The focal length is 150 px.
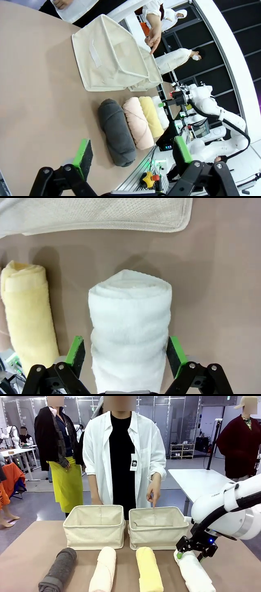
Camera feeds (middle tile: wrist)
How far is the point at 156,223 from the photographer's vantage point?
139 mm

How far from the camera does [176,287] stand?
167mm

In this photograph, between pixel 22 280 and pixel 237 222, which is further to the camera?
pixel 22 280

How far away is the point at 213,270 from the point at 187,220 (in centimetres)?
6.3

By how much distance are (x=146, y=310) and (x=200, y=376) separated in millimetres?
67

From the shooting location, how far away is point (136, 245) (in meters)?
0.17

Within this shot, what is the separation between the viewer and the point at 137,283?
131 millimetres

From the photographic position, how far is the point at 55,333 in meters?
0.25

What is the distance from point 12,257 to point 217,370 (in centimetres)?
37.1

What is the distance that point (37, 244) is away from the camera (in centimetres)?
20.5

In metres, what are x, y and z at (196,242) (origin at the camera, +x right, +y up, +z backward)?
(0.073, 0.059, -0.147)

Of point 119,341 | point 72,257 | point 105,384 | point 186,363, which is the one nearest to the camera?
point 186,363

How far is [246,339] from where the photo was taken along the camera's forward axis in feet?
0.52

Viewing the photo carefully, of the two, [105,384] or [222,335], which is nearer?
[105,384]

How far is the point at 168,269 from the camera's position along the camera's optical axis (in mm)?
164

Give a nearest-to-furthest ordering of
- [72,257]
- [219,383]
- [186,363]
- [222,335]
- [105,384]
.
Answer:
[219,383], [186,363], [105,384], [222,335], [72,257]

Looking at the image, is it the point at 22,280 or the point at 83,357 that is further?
the point at 22,280

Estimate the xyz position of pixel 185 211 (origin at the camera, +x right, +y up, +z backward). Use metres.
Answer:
(0.058, 0.089, -0.131)

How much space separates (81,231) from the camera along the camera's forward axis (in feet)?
0.59

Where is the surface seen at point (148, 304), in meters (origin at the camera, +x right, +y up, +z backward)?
(0.014, -0.006, -0.116)

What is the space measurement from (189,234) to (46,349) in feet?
0.85

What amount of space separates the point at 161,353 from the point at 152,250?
0.11 metres

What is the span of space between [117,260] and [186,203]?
105 millimetres
